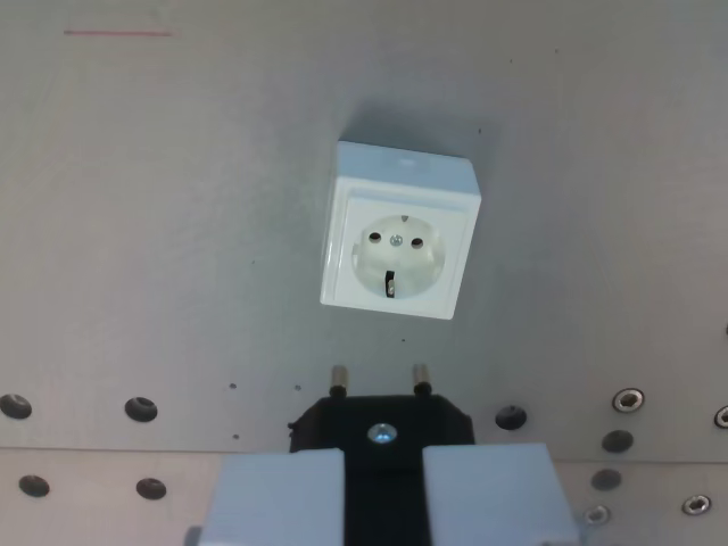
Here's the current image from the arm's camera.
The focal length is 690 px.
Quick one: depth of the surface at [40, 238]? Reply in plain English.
It's about 33.3 cm away.
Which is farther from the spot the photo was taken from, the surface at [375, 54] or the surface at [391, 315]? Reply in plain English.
The surface at [391, 315] is the farther one.
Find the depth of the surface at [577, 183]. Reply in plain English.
Roughly 33.2 cm from the viewpoint.
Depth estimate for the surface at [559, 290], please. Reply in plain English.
The camera is 36.0 cm from the surface at [559, 290].
